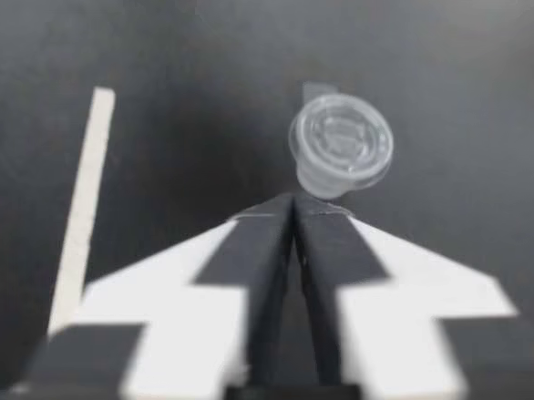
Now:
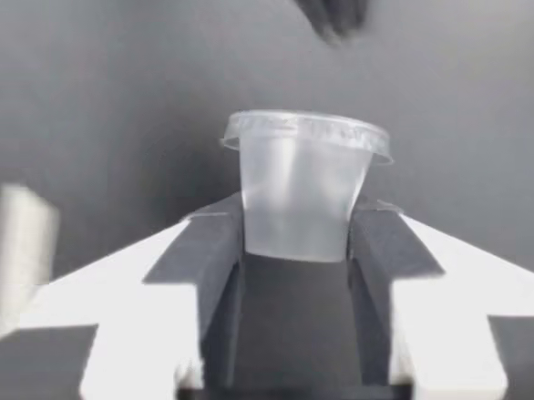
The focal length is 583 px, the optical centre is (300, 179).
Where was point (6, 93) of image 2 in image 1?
[87, 11]
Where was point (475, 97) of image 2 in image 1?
[446, 51]
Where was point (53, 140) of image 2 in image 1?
[123, 50]
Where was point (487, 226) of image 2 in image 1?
[445, 146]
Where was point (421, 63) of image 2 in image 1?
[407, 21]
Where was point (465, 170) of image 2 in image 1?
[433, 105]
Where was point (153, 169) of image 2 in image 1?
[198, 79]
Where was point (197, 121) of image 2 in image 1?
[232, 47]
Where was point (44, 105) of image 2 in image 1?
[116, 23]
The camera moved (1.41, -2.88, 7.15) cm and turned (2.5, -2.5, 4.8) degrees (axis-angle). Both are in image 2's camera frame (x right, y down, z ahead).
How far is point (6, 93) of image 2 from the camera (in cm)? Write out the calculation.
Same point in image 1: (87, 11)
Lens distortion: small
With the camera's turn undone = (87, 11) rotated by (-2.5, 2.5, -4.8) degrees = (106, 57)
Shift in x = 106 - 6 = 100 px
Pixels from centre = 106 - 300 = -194 px
Depth = (focal length * move right - pixels from centre * move ahead) / shift = (583 * 1.41 - (-194) * 7.15) / 100 = (822.03 - (-1387.1)) / 100 = 2209.13 / 100 = 22.1 cm
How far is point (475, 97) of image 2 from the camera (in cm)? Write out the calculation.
Same point in image 1: (446, 51)
Lens distortion: small
With the camera's turn undone = (446, 51) rotated by (-2.5, 2.5, -4.8) degrees = (462, 63)
Shift in y = 63 - 97 = -34 px
Pixels from centre = 63 - 179 = -116 px
Depth = (focal length * move down - pixels from centre * move ahead) / shift = (583 * (-2.88) - (-116) * 7.15) / (-34) = (-1679.04 - (-829.4)) / (-34) = -849.64 / (-34) = 25.0 cm
